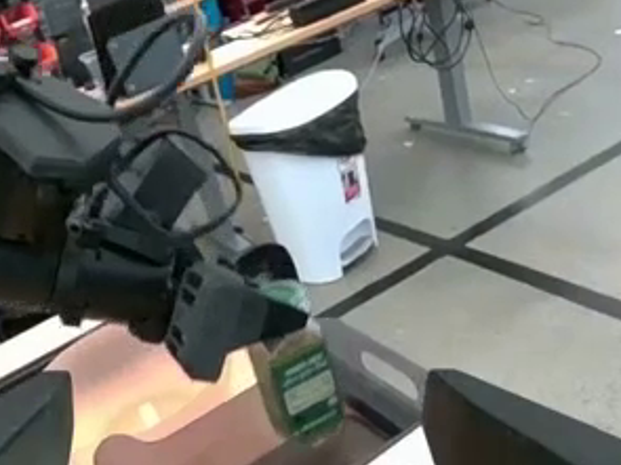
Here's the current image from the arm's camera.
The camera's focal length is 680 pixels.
Tell me which of the spot at pixel (x=565, y=253) and the spot at pixel (x=230, y=314) sits nearer to the lens.
the spot at pixel (x=230, y=314)
What is the depth value of the spot at pixel (x=281, y=24)? Answer in centimeters.
About 254 centimetres from the camera.
distance camera the spot at pixel (x=97, y=106)
Answer in centimeters.
Depth: 33 centimetres.
